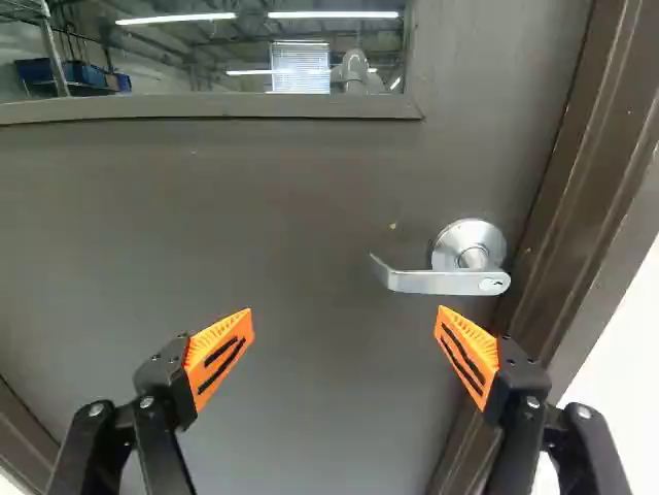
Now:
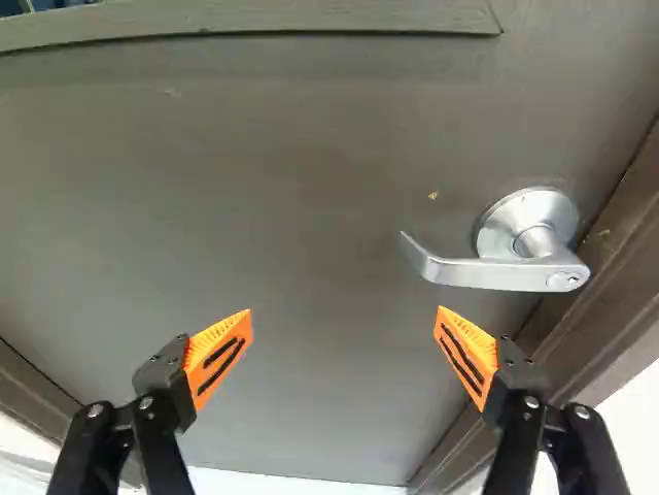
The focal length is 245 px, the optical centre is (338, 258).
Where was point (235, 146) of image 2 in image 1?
[239, 192]
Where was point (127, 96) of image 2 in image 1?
[160, 156]
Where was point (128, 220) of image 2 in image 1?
[145, 251]
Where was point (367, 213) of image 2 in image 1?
[342, 242]
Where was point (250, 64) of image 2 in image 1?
[254, 137]
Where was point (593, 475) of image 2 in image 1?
on the gripper
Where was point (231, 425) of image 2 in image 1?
[216, 468]
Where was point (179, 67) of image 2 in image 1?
[202, 138]
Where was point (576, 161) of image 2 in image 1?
[494, 199]
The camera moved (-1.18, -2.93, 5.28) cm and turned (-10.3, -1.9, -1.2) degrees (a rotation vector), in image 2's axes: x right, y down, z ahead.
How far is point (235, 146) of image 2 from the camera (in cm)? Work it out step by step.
Match in image 1: (239, 192)
Lens distortion: small
Corrected for the turn = (239, 192) rotated by (10.3, 1.9, 1.2) degrees = (244, 141)
Disparity in x = 244 - 235 = 9 px, too small to triangulate
Depth ~ 20.9 cm
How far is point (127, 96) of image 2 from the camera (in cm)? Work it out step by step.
Match in image 1: (160, 156)
Lens distortion: too large to triangulate
Depth ~ 19.0 cm
